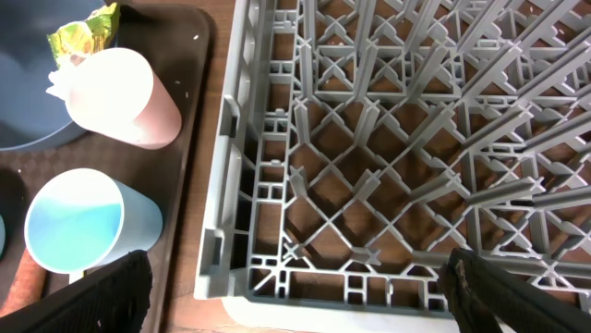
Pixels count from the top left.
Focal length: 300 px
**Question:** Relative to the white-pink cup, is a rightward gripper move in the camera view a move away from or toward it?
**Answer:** Away from.

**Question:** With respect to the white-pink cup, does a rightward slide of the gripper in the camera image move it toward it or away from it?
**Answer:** Away from it.

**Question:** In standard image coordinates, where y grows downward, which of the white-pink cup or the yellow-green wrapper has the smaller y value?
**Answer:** The yellow-green wrapper.

